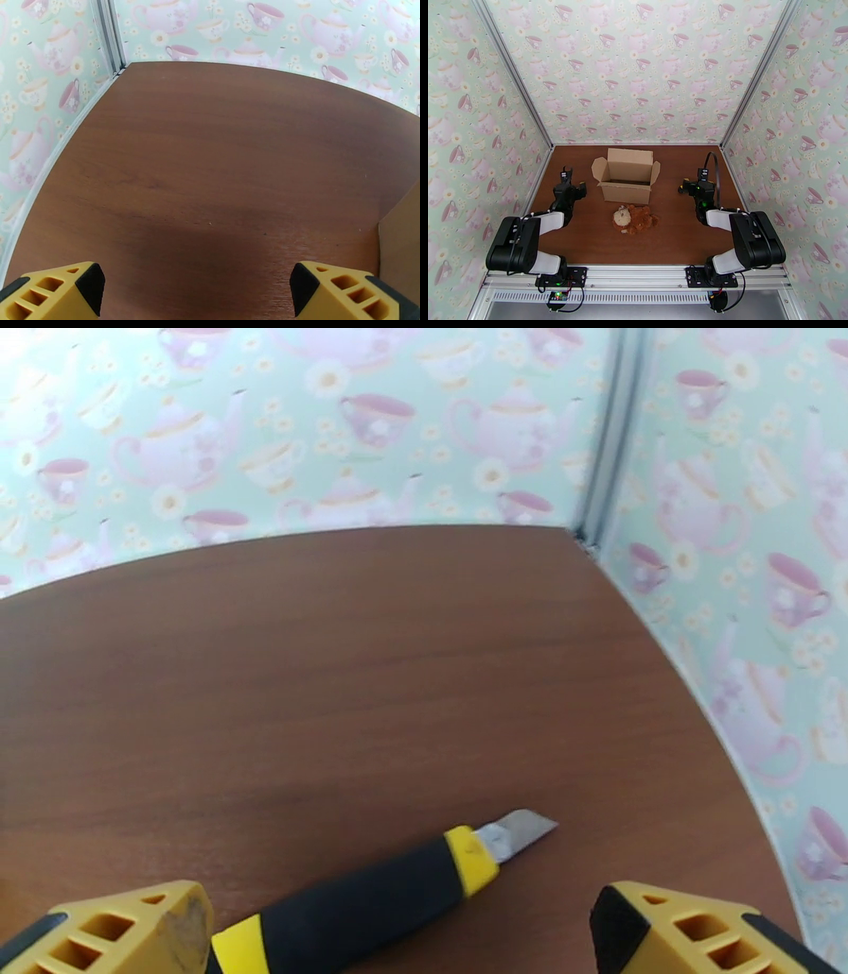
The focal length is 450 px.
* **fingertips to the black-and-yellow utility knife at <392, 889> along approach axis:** 2.0 in
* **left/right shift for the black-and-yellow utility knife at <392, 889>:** left 0.3 in
